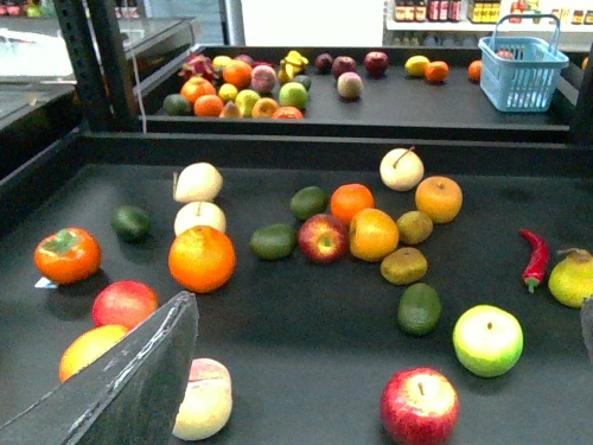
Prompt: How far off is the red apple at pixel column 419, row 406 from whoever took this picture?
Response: 48.7 cm

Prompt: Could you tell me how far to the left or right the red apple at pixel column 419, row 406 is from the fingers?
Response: 6.5 cm to the right

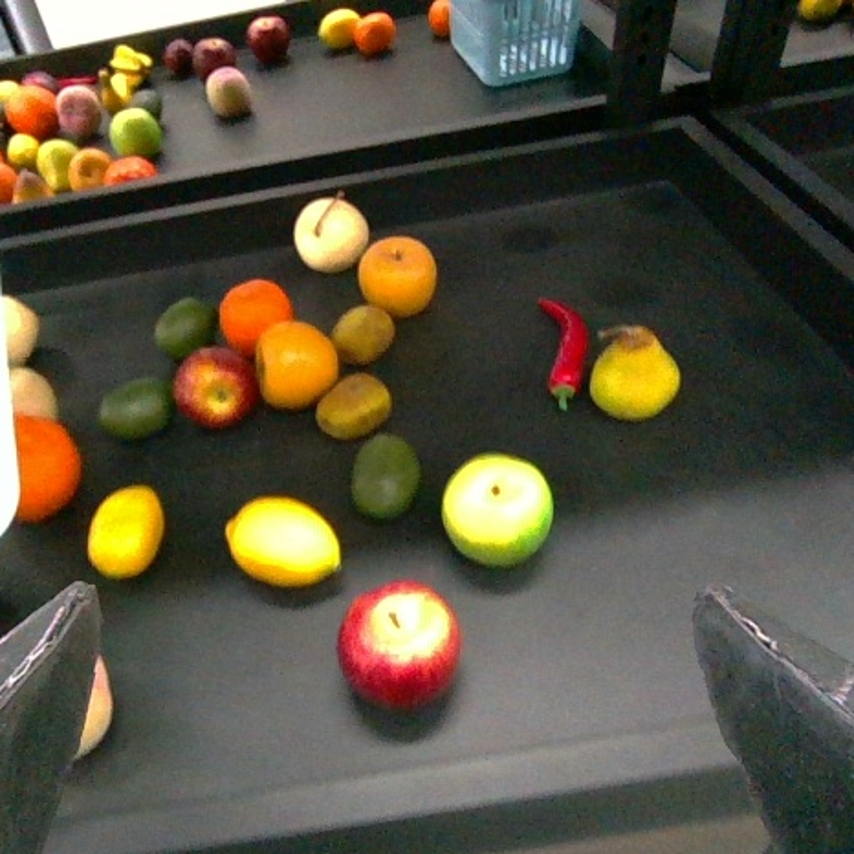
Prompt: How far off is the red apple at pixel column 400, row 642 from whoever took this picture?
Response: 47.3 cm

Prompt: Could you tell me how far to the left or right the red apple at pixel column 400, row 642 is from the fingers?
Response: 3.5 cm to the right

